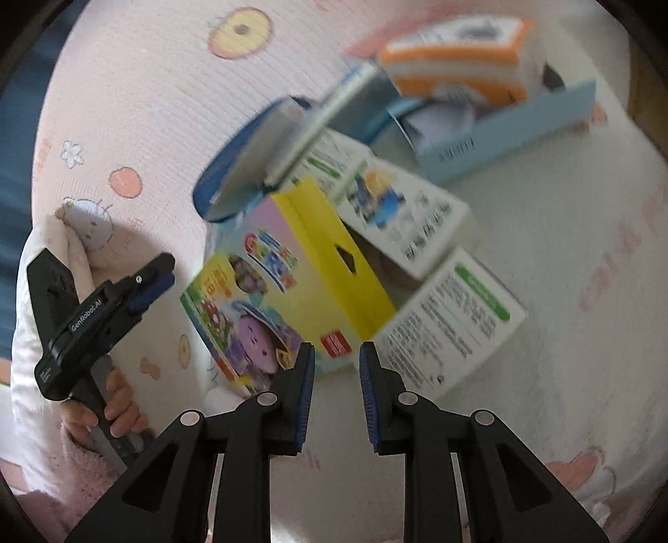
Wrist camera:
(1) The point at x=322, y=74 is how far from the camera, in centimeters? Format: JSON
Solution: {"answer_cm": 21.2}
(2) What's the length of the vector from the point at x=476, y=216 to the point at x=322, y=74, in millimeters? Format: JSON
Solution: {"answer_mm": 213}
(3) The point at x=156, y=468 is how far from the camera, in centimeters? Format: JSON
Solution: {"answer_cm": 4.7}
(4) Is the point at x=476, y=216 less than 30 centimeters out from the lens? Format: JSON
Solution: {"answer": true}
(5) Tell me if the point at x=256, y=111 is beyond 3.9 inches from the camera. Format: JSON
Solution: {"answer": true}
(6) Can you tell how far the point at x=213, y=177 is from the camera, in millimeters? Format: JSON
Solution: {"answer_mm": 217}
